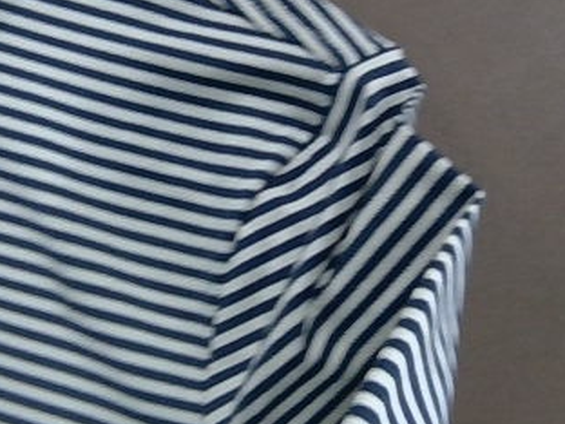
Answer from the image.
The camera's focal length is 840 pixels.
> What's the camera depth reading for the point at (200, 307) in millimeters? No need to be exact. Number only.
233
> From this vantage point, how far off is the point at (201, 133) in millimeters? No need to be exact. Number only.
241
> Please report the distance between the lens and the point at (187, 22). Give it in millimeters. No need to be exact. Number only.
248
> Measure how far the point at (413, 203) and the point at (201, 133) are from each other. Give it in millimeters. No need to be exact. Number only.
64
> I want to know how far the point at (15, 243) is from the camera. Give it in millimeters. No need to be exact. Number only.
242
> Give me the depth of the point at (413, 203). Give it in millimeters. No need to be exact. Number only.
224
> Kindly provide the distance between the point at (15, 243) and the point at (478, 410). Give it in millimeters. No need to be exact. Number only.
138
